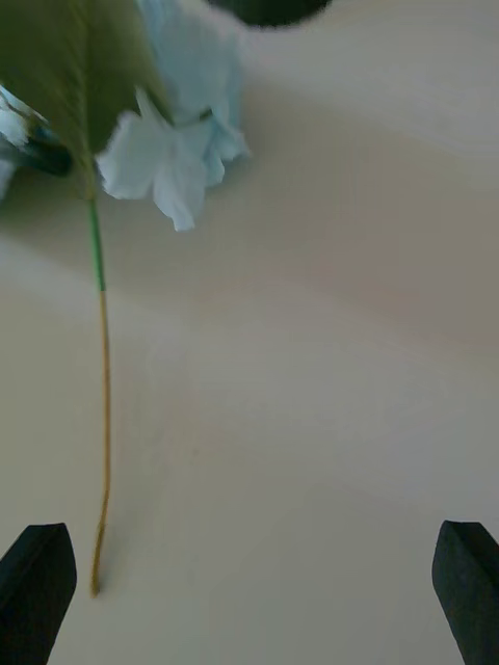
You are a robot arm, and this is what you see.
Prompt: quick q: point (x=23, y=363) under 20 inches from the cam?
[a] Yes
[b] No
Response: [a] Yes

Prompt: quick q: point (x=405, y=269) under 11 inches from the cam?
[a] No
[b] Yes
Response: [b] Yes

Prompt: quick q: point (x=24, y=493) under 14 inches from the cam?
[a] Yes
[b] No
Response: [a] Yes

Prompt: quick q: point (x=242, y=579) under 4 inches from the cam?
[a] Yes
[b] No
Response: [b] No

